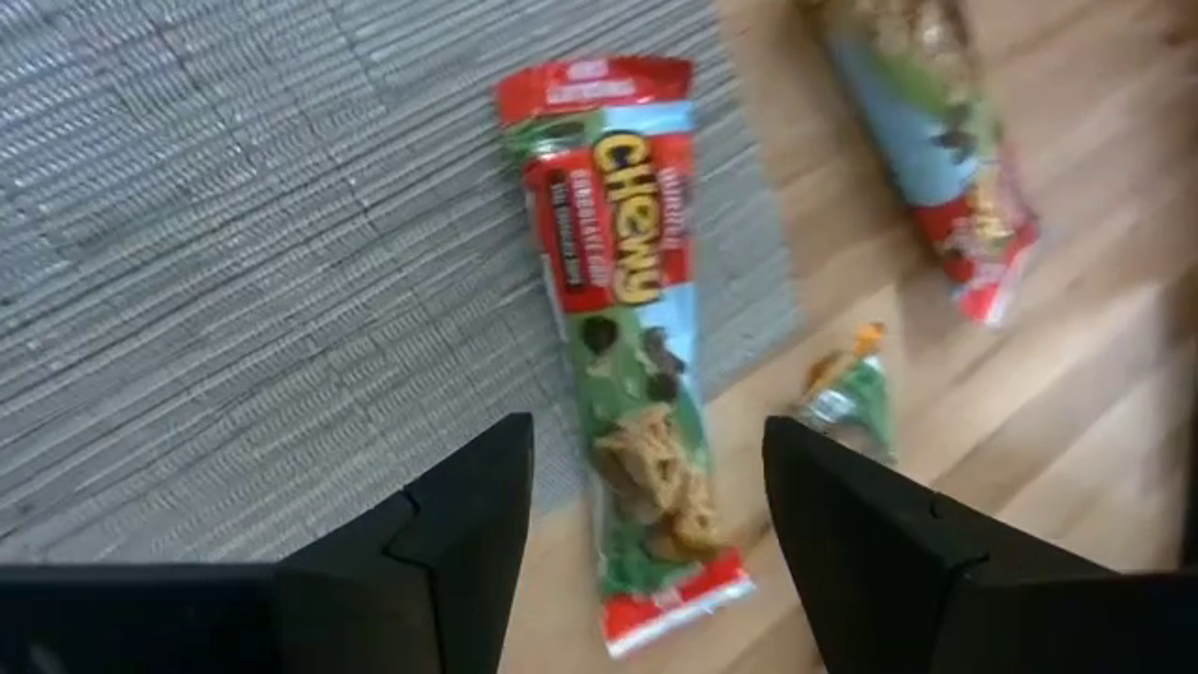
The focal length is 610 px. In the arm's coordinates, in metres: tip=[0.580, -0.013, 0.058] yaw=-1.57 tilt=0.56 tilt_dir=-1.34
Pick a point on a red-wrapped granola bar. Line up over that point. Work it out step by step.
Red-wrapped granola bar: pixel (628, 337)
Going straight down, the gripper lands at: (611, 420)
Error right in the picture ~ 0.003 m
Error up in the picture ~ 0.017 m
Picture right, in the arm's axes = (cos(yaw), sin(yaw)) = (cos(-1.57), sin(-1.57)) = (0.001, -1.000)
Picture up, in the arm's axes = (-sin(yaw), cos(yaw)) = (1.000, 0.001)
Move = error right * picture right + error up * picture up = 0.003 * (0.001, -1.000) + 0.017 * (1.000, 0.001) = (0.017, -0.003) m
Target = tip + move = (0.580, -0.013) + (0.017, -0.003) = (0.597, -0.016) m
Length of the move = sqrt(0.017**2 + (-0.003)**2) = 0.017 m
Lined up already (within 0.02 m)? 0.017 < 0.02, so yes
